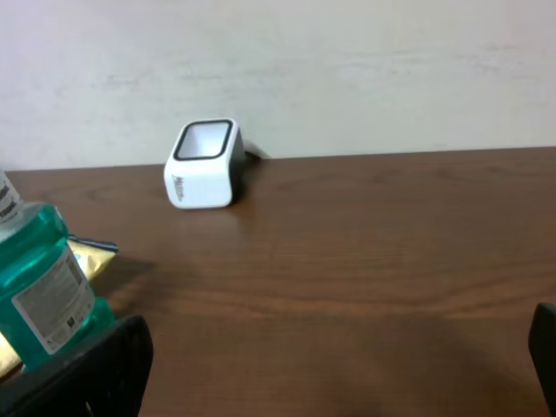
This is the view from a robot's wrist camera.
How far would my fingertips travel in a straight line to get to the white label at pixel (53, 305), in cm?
26 cm.
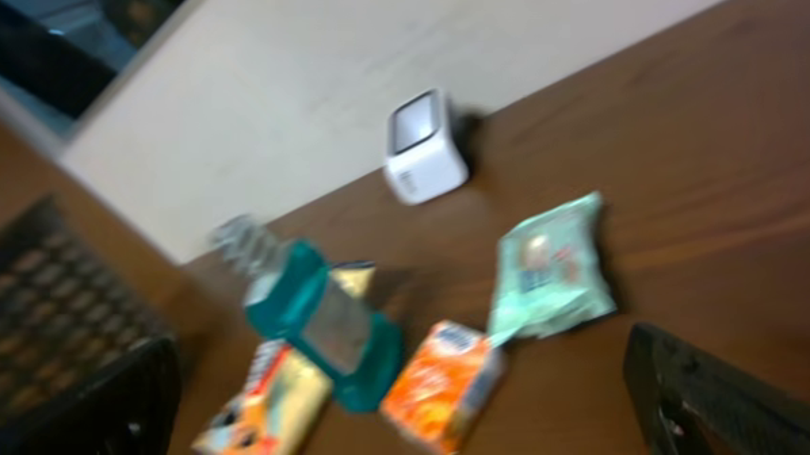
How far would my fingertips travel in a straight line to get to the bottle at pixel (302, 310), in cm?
22 cm.
